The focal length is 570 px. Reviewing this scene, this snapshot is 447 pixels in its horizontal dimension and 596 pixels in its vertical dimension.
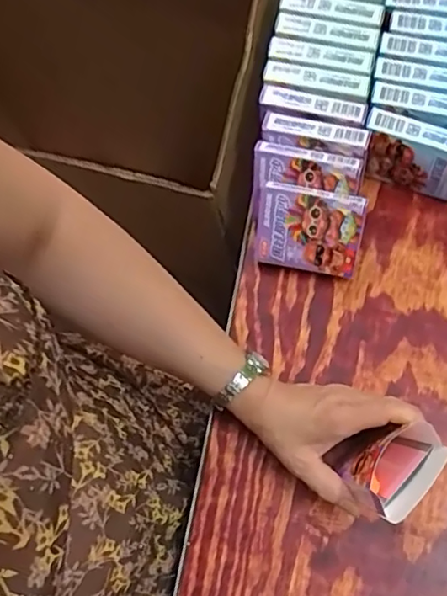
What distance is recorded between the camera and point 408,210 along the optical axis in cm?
56.0

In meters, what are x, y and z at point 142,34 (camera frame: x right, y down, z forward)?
(-0.089, -0.308, 0.833)

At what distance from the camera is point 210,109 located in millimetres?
857

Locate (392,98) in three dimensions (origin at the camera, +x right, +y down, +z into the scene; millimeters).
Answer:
(154, -166, 540)

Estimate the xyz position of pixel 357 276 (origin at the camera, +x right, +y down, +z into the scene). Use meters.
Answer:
(0.129, -0.015, 0.541)

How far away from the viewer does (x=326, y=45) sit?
569 millimetres

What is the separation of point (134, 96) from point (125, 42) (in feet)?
0.219

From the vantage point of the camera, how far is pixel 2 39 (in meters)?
0.915

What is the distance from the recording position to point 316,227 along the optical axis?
1.698 feet

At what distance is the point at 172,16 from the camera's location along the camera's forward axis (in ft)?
2.618

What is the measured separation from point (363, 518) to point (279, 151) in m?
0.325

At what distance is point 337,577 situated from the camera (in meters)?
0.431

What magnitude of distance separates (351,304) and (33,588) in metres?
0.369

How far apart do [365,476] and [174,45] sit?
0.626m

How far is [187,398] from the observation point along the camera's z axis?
0.582m

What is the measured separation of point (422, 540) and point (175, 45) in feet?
2.193

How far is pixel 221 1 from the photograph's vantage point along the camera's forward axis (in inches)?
29.46
